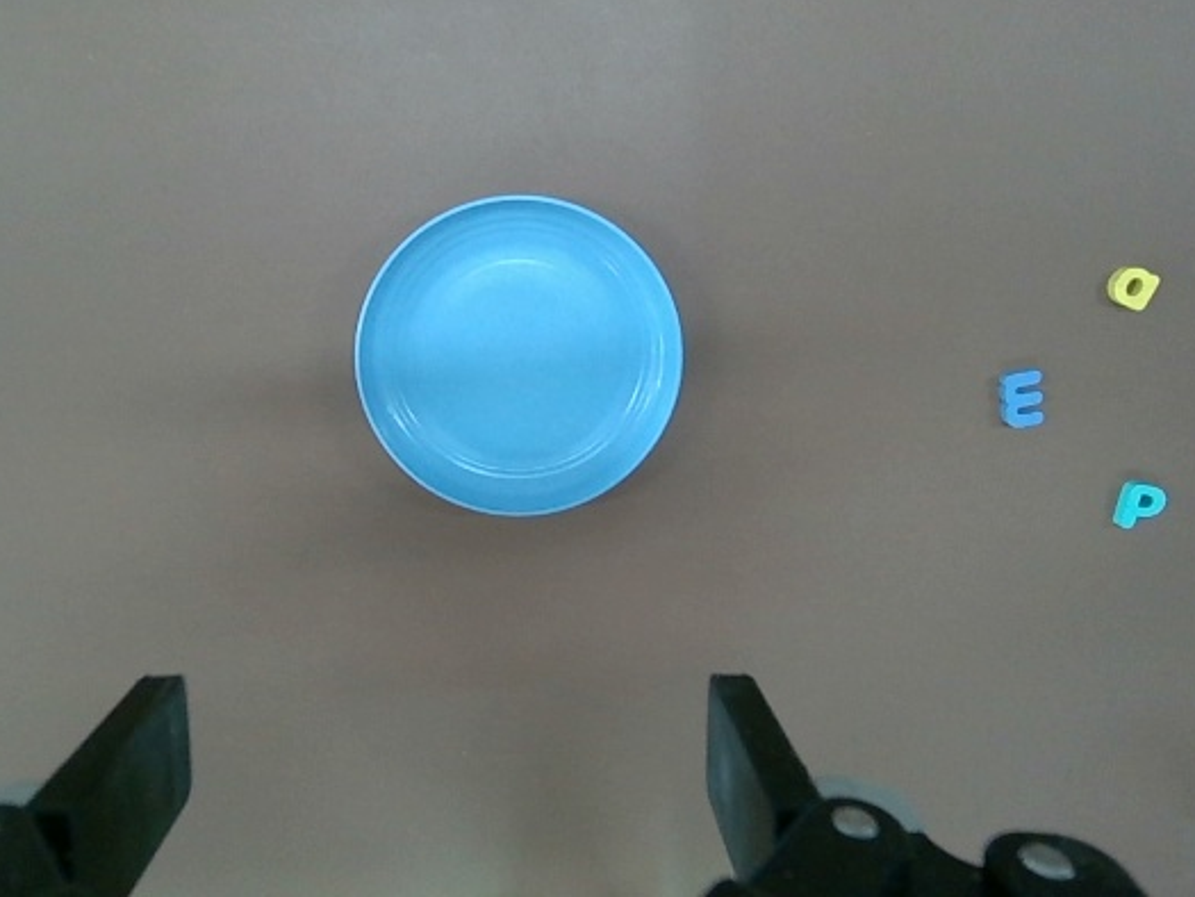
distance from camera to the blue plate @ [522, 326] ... 55 cm
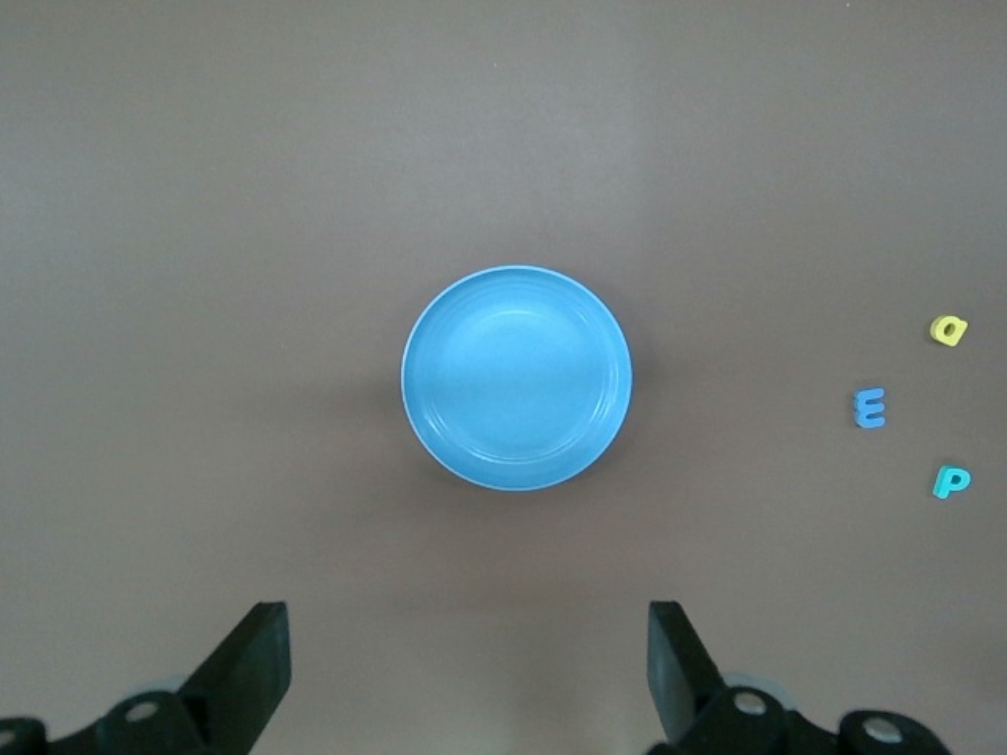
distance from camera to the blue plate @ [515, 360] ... 54 cm
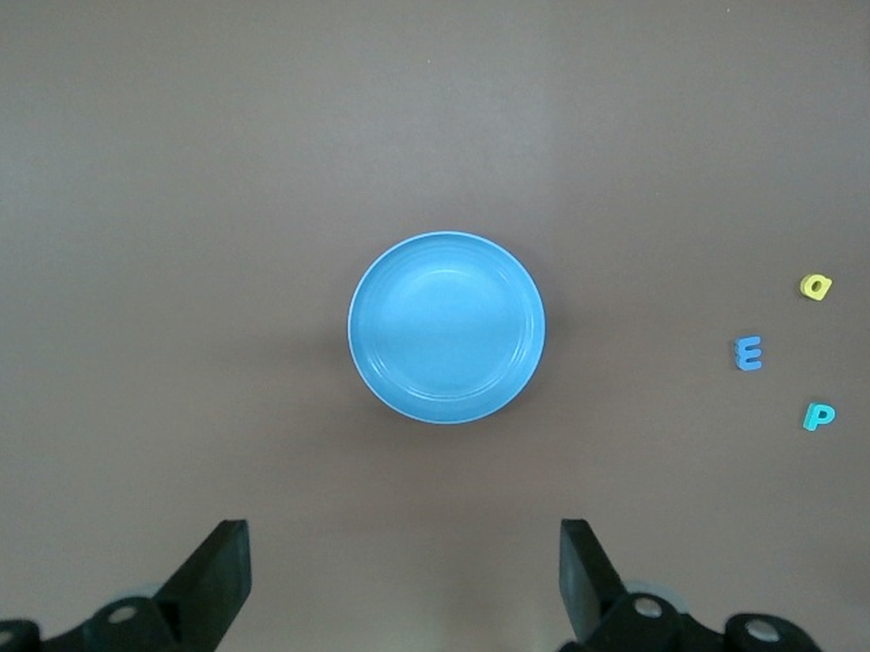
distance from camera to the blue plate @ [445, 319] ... 54 cm
